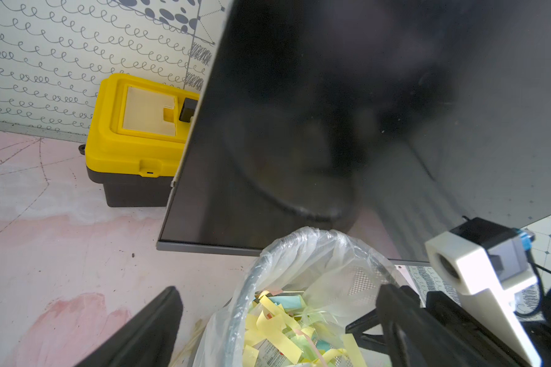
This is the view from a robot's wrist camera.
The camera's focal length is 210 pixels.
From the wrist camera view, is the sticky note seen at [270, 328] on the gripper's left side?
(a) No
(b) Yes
b
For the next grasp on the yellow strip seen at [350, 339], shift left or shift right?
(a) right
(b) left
a
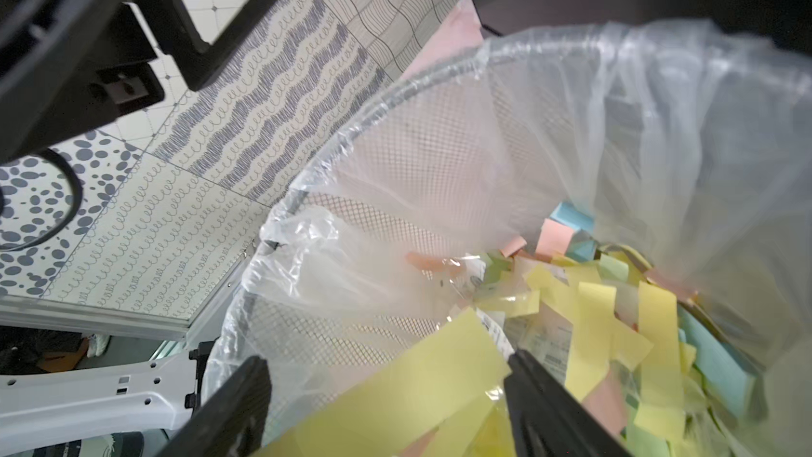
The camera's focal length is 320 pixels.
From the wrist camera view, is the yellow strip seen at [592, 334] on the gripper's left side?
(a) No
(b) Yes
a
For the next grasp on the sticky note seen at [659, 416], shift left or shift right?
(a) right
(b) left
a
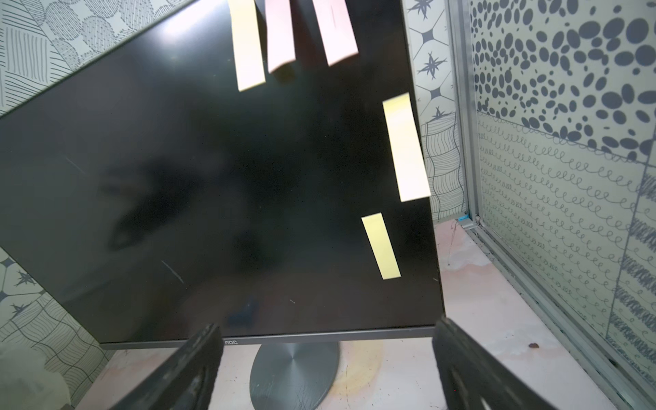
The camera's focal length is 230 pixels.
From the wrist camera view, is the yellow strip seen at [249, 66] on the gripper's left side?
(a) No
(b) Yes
b
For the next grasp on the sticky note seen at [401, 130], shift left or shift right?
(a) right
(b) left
a
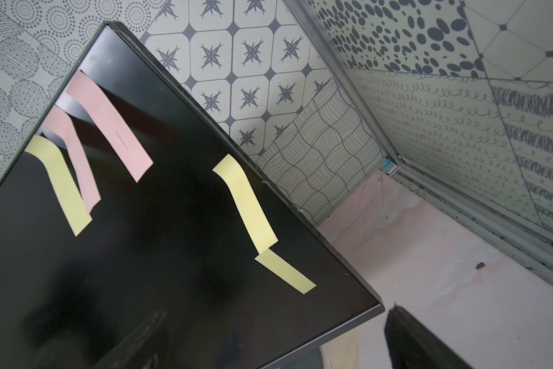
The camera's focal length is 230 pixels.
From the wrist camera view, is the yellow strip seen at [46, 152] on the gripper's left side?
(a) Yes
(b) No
a
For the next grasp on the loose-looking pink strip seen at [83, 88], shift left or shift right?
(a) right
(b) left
b
